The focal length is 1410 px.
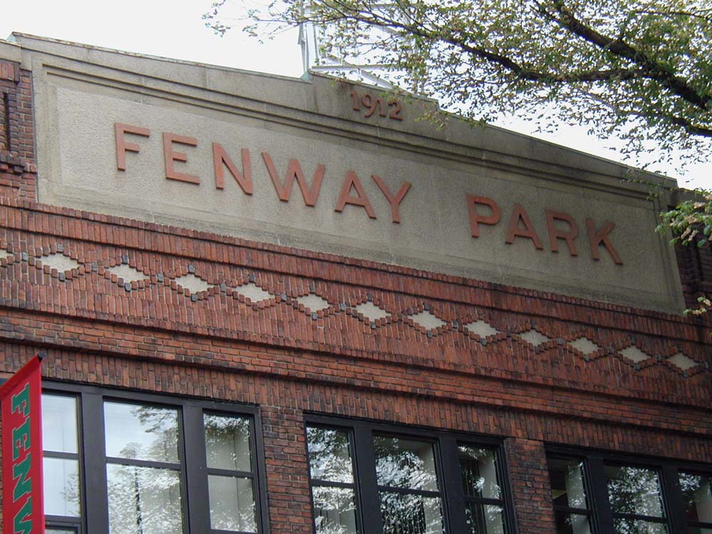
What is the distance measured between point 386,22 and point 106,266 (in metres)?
5.14

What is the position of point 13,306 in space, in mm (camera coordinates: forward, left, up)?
(15500, 3755, -434)

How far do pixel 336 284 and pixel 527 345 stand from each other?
2979mm

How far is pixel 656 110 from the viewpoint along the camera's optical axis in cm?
1886

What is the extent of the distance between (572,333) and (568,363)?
1.63 ft

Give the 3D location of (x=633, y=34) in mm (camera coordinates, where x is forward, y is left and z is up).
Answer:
(18266, -3587, 3007)

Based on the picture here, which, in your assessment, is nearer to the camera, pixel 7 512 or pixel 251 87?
pixel 7 512

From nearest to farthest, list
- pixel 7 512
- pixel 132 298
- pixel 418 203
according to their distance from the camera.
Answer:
pixel 7 512, pixel 132 298, pixel 418 203

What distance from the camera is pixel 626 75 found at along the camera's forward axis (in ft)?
60.7

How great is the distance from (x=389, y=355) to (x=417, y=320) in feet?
2.69

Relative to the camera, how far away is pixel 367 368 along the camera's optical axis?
17812 mm

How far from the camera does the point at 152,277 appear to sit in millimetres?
16703

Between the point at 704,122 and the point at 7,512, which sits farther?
the point at 704,122

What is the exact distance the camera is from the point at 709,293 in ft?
70.6

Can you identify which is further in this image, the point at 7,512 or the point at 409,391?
the point at 409,391

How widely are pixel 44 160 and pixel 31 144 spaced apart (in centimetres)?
23

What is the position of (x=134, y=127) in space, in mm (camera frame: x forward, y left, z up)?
(17484, 2737, 1732)

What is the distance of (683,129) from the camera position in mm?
19156

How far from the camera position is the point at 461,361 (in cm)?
1861

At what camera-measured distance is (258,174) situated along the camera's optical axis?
1828cm

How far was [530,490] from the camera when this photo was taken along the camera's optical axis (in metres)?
18.3

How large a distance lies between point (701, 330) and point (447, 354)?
4.71 meters

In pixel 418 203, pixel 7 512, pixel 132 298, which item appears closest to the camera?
pixel 7 512
